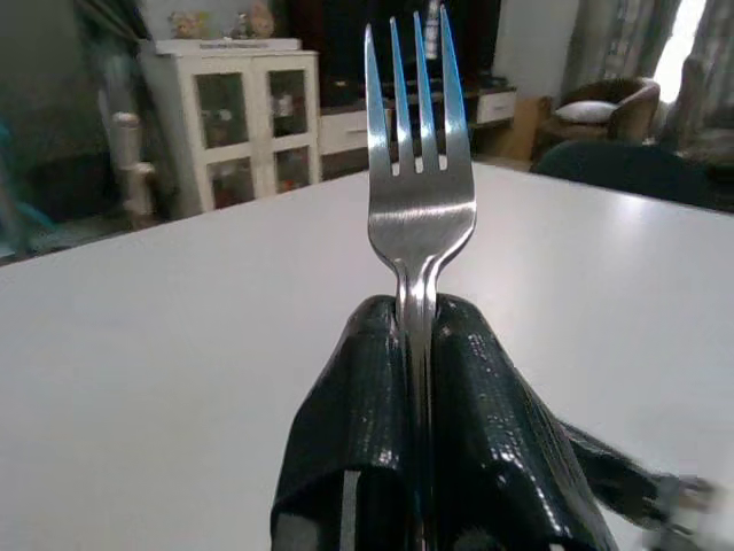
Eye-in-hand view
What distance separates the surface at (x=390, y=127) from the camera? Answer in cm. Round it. 13 cm
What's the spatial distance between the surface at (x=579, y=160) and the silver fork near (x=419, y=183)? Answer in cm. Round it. 93 cm
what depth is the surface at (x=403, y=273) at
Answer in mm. 104 mm
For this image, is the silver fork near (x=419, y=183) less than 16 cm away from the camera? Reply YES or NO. YES
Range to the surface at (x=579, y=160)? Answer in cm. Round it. 93 cm
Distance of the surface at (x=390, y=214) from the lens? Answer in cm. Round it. 12 cm
